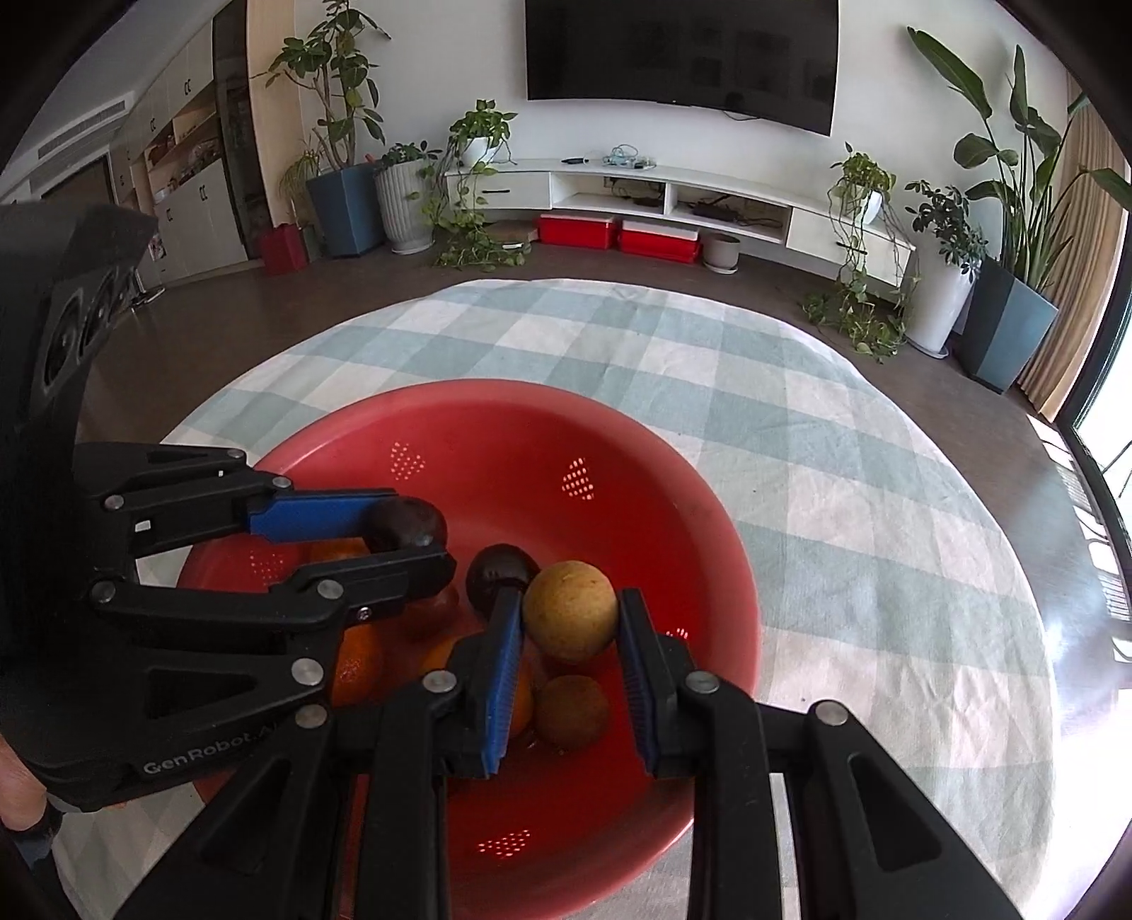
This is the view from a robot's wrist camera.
**Question:** Which direction, right or left, would the orange at pixel (359, 653) need to go to end up on the other side of the round brown fruit at pixel (572, 601) as seen by the camera? Return JSON.
**Answer:** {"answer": "right"}

**Question:** If the camera image were flipped horizontally, on which side of the round brown fruit at pixel (572, 601) would the orange at pixel (359, 653) appear, left or right? Return JSON.
**Answer:** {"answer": "right"}

